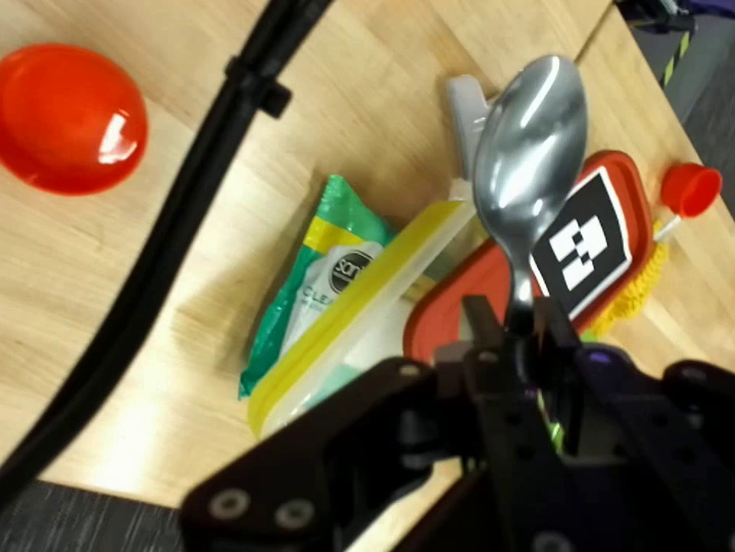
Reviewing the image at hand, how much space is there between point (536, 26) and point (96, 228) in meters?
0.385

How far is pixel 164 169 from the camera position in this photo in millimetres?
358

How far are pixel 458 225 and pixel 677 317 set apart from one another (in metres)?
0.549

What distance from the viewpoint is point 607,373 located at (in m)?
0.118

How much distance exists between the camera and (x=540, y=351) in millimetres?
151

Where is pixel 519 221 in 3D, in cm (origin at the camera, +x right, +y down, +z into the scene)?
(4.4, -1.6, 15.8)

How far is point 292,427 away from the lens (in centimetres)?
10.4

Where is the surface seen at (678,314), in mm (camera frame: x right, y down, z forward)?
(438, 55, 759)

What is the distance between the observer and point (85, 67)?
290 mm

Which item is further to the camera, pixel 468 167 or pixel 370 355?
pixel 468 167

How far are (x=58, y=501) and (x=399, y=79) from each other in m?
1.034

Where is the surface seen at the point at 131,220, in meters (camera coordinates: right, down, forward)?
(-0.143, -0.034, 0.357)

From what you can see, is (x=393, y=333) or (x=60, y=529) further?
(x=60, y=529)

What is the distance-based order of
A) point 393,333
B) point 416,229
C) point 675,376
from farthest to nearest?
point 393,333
point 416,229
point 675,376

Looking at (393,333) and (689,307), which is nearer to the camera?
(393,333)

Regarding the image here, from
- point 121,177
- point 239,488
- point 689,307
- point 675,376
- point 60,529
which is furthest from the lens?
point 60,529

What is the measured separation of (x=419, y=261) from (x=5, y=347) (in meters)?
0.248

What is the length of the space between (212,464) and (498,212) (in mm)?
354

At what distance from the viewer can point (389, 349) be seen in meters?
0.423

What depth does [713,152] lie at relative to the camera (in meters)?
1.903

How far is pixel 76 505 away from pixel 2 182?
0.966 metres

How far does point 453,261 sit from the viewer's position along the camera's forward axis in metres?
0.479

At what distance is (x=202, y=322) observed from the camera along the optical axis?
15.71 inches
